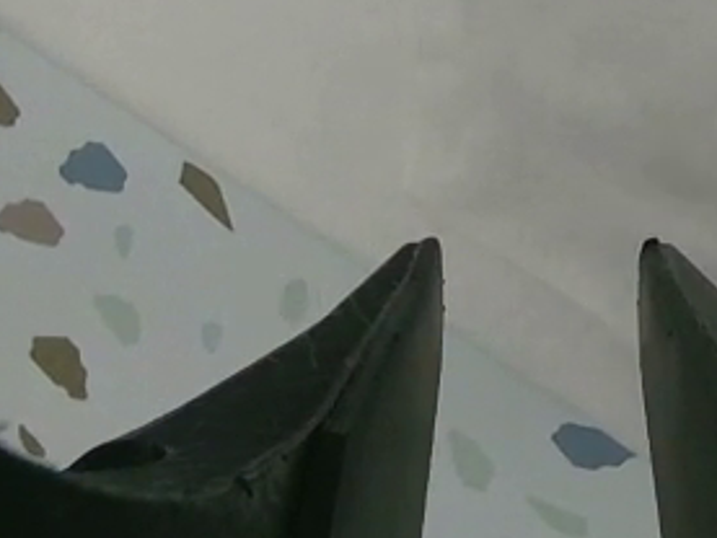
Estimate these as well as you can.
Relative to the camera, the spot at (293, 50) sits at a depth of 8.8 inches.
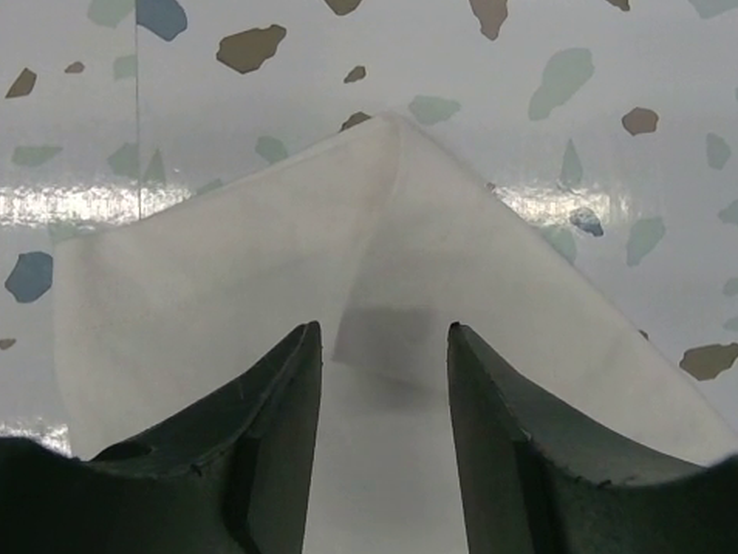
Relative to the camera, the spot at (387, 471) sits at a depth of 7.1 inches.
